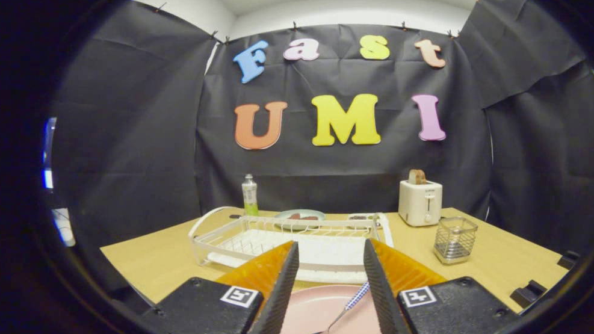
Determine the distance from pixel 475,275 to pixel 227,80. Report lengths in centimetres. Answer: 153.4 cm
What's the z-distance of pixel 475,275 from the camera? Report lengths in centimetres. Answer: 18.6 cm
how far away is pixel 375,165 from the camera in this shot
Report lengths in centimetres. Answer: 89.7 cm
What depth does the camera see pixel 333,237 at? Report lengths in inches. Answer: 20.3 in
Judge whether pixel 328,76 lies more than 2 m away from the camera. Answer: nope
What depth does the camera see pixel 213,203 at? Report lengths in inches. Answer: 42.1 in
